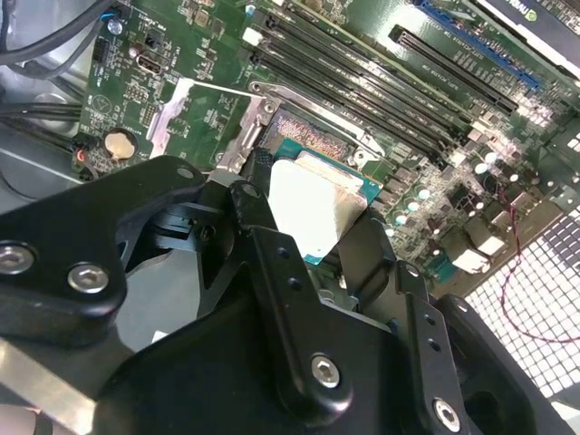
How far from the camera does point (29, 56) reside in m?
0.163

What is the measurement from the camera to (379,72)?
0.216 metres

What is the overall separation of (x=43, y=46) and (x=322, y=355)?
18.7 centimetres

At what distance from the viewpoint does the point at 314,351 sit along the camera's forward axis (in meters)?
0.064

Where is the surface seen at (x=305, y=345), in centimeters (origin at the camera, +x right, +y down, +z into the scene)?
(0.3, 2.3, 6.4)

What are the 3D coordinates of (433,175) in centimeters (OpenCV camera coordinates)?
(10.5, -2.9, 25.9)

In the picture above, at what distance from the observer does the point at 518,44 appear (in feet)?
0.469

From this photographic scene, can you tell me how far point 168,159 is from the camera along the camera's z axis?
104 mm

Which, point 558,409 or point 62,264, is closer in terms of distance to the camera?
point 62,264

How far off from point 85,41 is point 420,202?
234 mm

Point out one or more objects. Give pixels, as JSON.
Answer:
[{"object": "cpu cover", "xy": [170, 117]}]

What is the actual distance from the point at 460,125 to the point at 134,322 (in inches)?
9.30

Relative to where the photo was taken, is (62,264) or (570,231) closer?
(62,264)

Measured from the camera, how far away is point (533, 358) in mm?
214

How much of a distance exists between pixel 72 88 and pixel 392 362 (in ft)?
0.872

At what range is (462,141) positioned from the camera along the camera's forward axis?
22.7cm

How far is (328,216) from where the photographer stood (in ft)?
0.488

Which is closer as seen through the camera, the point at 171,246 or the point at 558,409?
the point at 171,246
